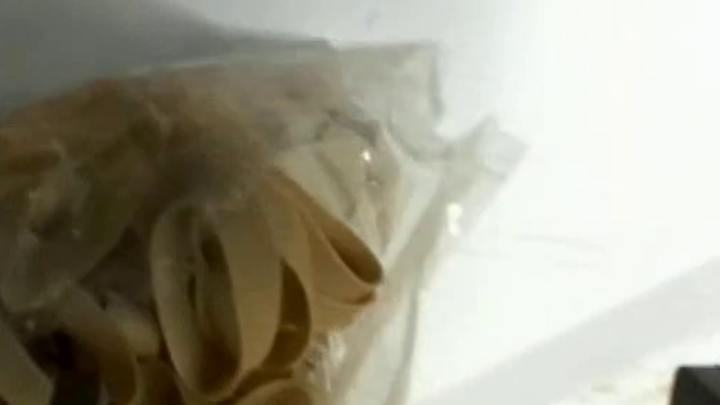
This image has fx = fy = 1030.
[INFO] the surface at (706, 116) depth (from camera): 34.7 cm
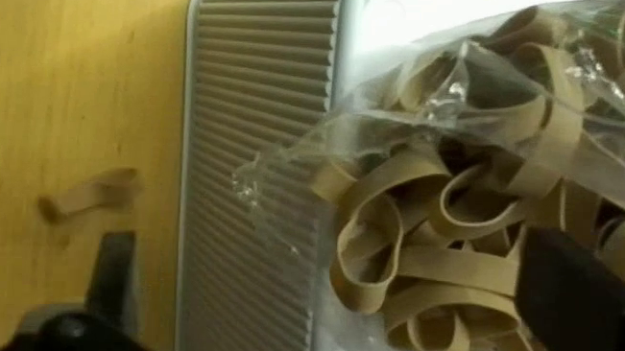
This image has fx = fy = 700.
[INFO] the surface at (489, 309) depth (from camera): 27.4 cm
